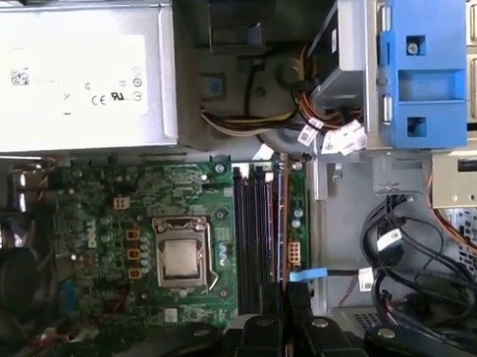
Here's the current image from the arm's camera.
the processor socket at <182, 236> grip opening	50 millimetres
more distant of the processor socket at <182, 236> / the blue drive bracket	the processor socket
